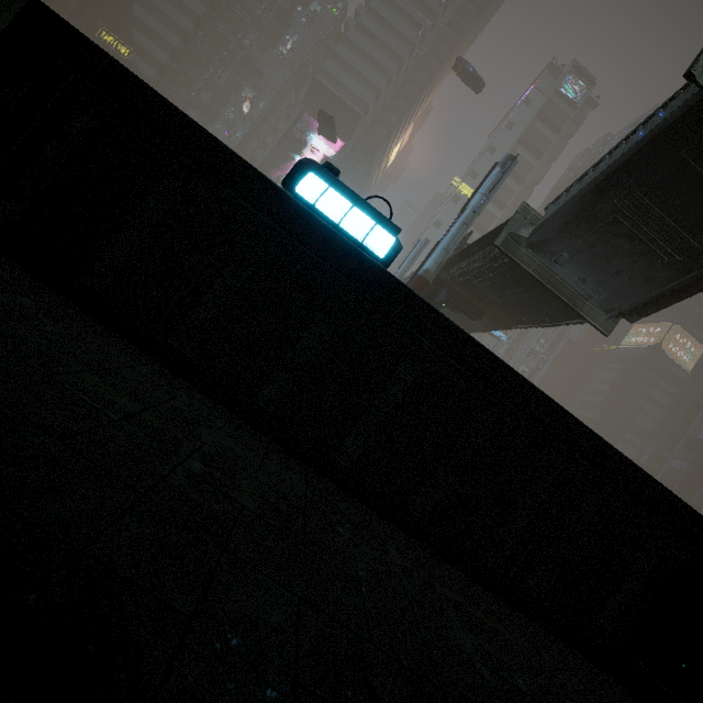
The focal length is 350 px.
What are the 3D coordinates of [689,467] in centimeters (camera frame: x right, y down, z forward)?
(5910, 2028, 6150)

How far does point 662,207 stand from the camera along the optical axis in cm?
1005

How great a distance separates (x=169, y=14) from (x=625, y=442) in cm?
10347

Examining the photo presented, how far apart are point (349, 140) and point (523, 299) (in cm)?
5112

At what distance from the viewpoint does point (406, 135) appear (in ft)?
259

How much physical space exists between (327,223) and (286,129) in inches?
2441

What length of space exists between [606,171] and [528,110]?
75.6 m

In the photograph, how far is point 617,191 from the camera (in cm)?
1027

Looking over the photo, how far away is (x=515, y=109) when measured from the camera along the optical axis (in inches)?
2844

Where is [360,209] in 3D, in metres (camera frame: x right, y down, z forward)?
(0.09, -1.41, 3.48)

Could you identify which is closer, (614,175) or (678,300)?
(614,175)

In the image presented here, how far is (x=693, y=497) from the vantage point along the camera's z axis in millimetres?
61031

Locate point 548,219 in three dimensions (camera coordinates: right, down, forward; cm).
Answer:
(670, -450, 1194)

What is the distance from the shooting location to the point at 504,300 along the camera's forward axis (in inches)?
661

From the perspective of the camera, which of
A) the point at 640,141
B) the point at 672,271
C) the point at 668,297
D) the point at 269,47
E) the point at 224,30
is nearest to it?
the point at 640,141

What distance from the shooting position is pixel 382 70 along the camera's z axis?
53.3 meters

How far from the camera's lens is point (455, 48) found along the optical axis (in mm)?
60469

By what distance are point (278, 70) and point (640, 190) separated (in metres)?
64.1

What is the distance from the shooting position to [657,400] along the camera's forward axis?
219 ft

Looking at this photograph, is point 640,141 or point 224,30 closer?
point 640,141

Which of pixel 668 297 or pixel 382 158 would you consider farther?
pixel 382 158

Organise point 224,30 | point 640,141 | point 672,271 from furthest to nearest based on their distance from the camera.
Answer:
1. point 224,30
2. point 672,271
3. point 640,141

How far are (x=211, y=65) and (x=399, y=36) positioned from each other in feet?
96.4
